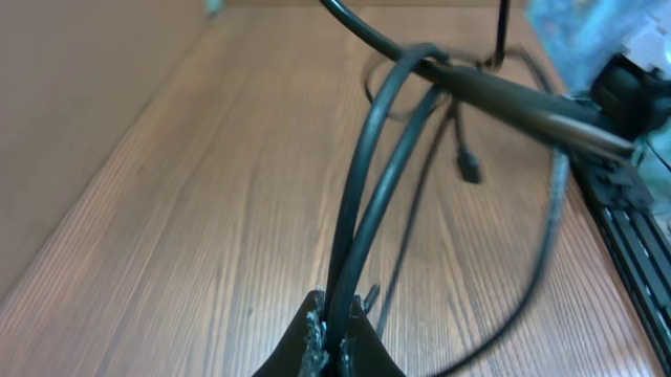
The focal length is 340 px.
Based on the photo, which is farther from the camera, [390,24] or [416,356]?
[390,24]

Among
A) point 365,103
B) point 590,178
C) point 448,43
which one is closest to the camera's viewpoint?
point 590,178

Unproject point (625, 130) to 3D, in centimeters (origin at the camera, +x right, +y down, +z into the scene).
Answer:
(34.8, -7.1, 40.6)

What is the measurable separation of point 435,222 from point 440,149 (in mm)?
144

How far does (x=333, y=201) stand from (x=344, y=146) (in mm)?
116

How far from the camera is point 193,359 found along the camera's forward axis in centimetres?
36.4

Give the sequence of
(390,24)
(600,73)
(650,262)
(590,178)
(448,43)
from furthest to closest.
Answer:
(390,24), (448,43), (590,178), (600,73), (650,262)

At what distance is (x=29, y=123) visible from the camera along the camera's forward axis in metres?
0.442

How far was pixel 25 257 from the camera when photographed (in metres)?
0.442

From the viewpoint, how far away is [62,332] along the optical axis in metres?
0.388

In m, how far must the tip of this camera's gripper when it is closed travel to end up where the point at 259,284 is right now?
0.343

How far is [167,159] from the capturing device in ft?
1.841

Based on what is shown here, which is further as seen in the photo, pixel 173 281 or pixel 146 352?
pixel 173 281

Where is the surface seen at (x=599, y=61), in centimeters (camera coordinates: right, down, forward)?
(76.2, -37.2, 97.8)

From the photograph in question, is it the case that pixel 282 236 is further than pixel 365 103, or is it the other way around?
pixel 365 103

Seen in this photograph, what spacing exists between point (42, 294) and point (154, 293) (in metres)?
0.143

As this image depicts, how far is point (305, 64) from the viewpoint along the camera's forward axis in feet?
2.384

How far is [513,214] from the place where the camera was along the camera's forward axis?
465 mm

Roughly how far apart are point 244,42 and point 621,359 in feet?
2.826

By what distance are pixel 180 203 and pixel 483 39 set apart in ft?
2.354

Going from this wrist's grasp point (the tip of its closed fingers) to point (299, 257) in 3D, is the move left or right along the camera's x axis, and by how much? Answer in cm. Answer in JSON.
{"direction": "left", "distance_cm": 4.7}

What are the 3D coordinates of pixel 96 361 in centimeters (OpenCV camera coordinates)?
(-26.1, 18.8, 36.7)

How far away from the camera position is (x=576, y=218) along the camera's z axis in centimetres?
45.6

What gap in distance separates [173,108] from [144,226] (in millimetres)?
273

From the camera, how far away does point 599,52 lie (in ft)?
3.146

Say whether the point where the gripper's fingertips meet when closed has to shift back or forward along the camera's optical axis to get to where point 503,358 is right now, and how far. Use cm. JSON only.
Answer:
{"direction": "forward", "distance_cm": 25.7}

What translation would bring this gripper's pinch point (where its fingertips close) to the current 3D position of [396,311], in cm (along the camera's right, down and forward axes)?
(7.0, 10.6, 29.3)
